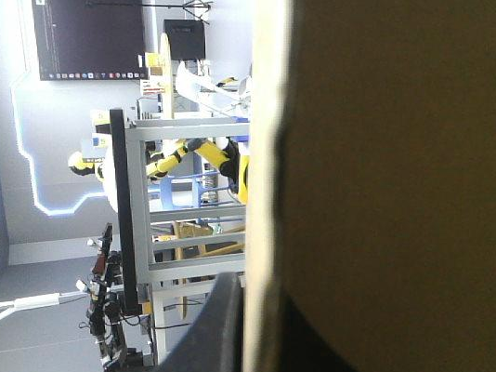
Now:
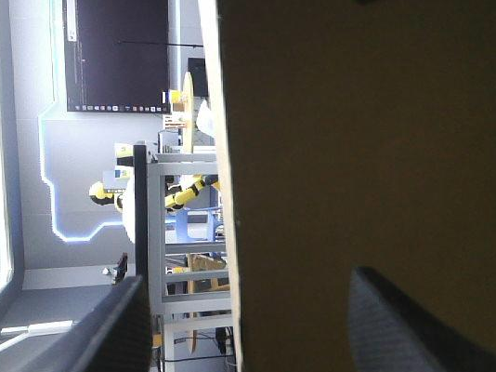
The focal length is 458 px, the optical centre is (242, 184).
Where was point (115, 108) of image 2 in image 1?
[91, 75]
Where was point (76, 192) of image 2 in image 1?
[55, 163]
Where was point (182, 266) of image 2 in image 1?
[169, 234]
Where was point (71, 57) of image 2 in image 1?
[41, 22]
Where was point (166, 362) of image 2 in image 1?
[157, 329]
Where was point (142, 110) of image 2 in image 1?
[119, 76]
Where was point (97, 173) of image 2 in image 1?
[75, 143]
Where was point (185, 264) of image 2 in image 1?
[171, 232]
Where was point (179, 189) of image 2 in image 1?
[161, 156]
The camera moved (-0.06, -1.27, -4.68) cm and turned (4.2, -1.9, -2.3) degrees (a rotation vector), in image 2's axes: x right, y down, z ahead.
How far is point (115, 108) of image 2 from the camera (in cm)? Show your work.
Same point in image 1: (91, 75)
Lens distortion: small
Without the rotation = (91, 75) rotated by (-4.2, 1.9, 2.3) degrees = (113, 105)
Parallax in y = 105 - 108 = -3 px, too small to triangulate
Estimated depth ≈ 488.5 cm
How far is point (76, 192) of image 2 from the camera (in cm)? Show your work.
Same point in image 1: (55, 163)
Lens distortion: small
Without the rotation = (55, 163) rotated by (-4.2, 1.9, 2.3) degrees = (73, 190)
Parallax in x = 73 - 76 = -3 px, too small to triangulate
Estimated depth ≈ 500.0 cm
